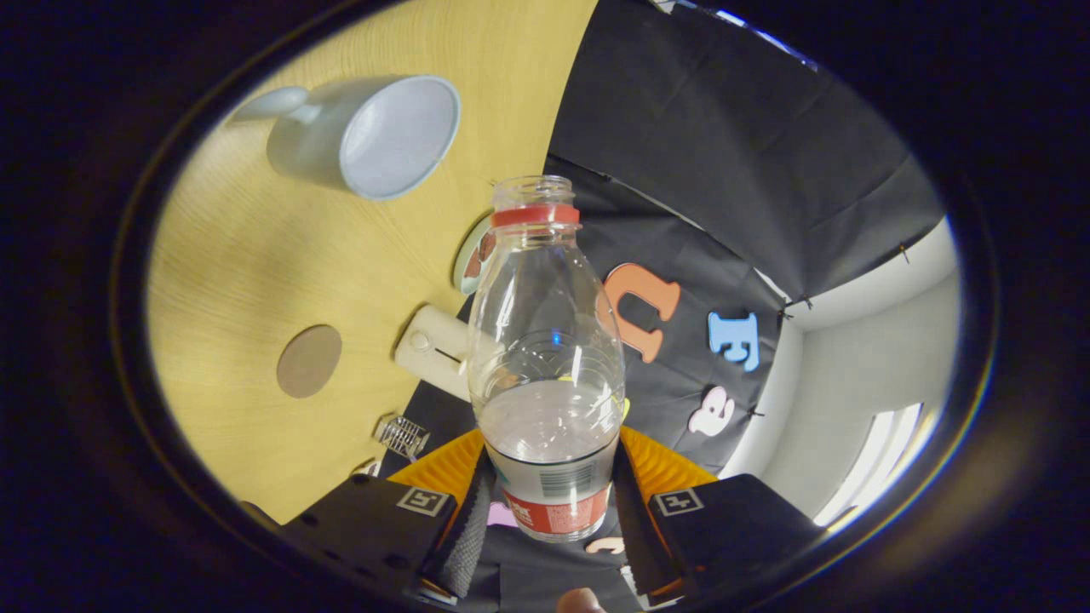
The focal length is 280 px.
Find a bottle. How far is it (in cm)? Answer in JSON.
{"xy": [547, 356], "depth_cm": 9.0}
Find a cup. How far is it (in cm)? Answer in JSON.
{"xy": [376, 158], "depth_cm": 9.8}
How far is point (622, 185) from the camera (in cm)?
98.6
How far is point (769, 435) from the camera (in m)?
1.169
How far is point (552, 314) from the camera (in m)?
0.090
